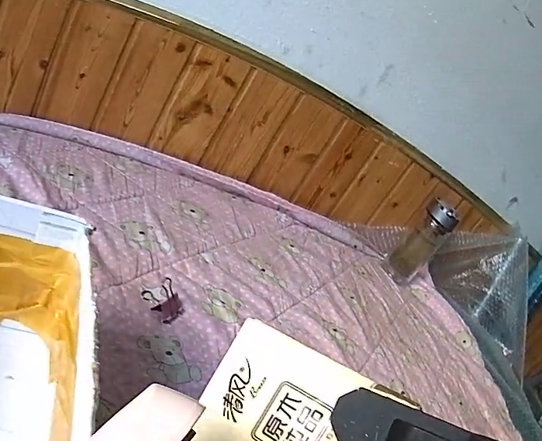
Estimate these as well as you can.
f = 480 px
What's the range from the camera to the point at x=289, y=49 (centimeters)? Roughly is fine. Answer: Relative to the camera, the point at x=289, y=49 sits at a depth of 72 cm.
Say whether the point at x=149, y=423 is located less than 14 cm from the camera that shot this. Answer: Yes.
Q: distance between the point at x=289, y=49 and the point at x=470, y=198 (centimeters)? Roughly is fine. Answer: The direct distance between the point at x=289, y=49 and the point at x=470, y=198 works out to 53 cm.
